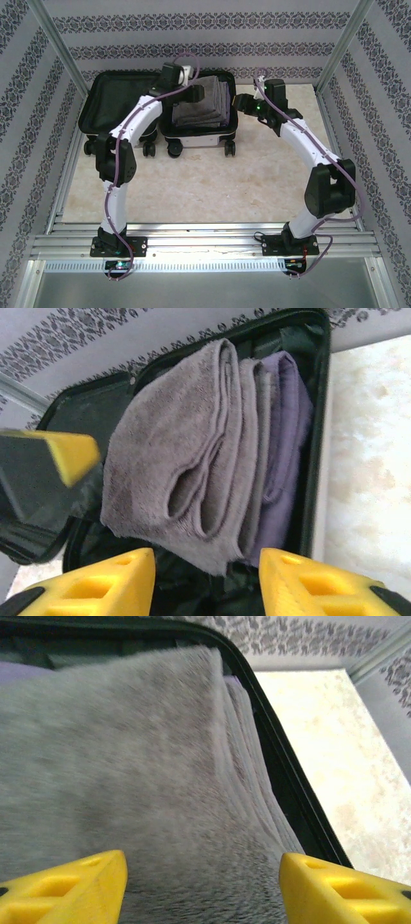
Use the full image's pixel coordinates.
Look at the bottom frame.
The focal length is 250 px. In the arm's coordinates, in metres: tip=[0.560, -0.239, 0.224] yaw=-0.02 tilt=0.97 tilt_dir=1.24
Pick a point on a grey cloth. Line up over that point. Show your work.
Grey cloth: pixel (129, 758)
Where the gripper would land: (158, 874)
Error right in the image ~ -0.025 m
Error up in the image ~ 0.071 m
Image right, in the arm's axes = (cos(yaw), sin(yaw)) = (cos(-0.02), sin(-0.02)) = (1.000, -0.020)
Image up, in the arm's axes = (-sin(yaw), cos(yaw)) = (0.020, 1.000)
Move = error right * image right + error up * image up = -0.025 * (1.000, -0.020) + 0.071 * (0.020, 1.000) = (-0.024, 0.071) m
Goal = tip + move = (0.560, -0.239) + (-0.024, 0.071) = (0.536, -0.168) m
Distance to move = sqrt((-0.024)**2 + 0.071**2) = 0.075 m
Already lined up (within 0.02 m)? 0.075 >= 0.02, so no
